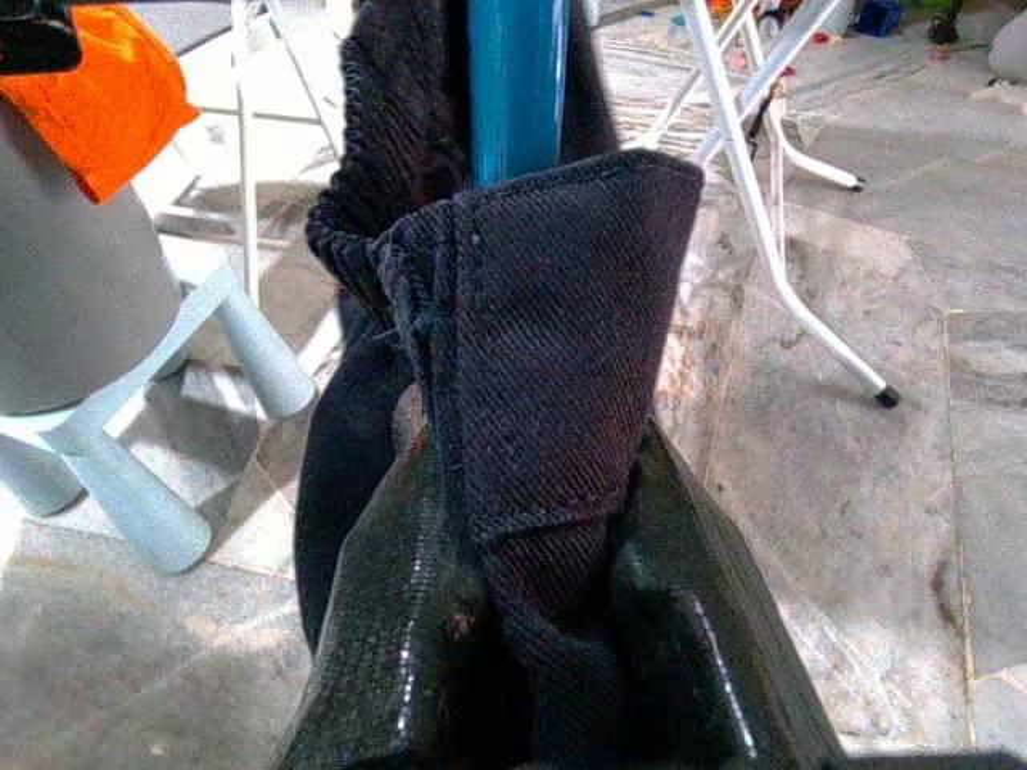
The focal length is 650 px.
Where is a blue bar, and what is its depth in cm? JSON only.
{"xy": [519, 36], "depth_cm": 7.6}
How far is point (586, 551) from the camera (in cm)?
6.1
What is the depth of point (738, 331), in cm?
107.3
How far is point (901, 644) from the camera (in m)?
0.76
